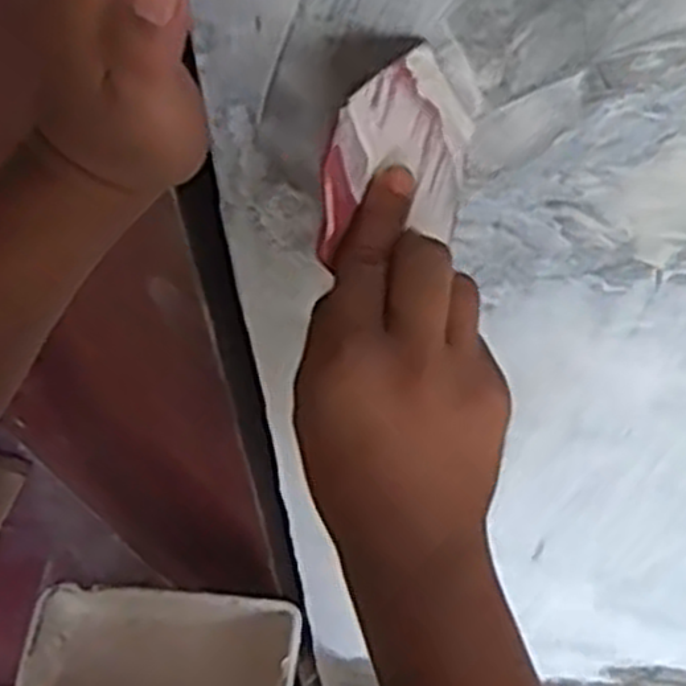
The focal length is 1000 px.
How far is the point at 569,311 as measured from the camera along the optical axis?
1.823ft

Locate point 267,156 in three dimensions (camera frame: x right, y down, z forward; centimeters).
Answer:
(-3.5, -8.8, 49.0)

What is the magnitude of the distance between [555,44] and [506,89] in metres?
0.03

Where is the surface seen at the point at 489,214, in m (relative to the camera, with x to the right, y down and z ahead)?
(0.073, -0.063, 0.497)

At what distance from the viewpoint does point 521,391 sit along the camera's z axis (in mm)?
617

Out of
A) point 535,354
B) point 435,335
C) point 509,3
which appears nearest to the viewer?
point 435,335

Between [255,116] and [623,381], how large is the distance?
28.0 cm

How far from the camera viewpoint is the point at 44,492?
5.485 feet

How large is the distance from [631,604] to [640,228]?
1.695ft

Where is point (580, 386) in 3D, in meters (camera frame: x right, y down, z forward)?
(0.148, 0.027, 0.611)

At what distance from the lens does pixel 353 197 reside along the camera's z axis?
15.28 inches

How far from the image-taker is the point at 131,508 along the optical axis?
4.522ft

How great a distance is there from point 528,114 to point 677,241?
4.40 inches

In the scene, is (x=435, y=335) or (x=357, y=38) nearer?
(x=435, y=335)

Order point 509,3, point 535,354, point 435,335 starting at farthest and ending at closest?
1. point 535,354
2. point 509,3
3. point 435,335

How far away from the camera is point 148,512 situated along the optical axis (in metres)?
1.36

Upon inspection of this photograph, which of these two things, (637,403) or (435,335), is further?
(637,403)

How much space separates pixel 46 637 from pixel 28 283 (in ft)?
2.52

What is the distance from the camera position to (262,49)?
43.9 cm

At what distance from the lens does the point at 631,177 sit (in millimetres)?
461

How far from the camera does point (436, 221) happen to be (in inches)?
17.57

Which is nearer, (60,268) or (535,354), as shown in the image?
(60,268)

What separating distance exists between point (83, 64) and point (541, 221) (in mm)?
232
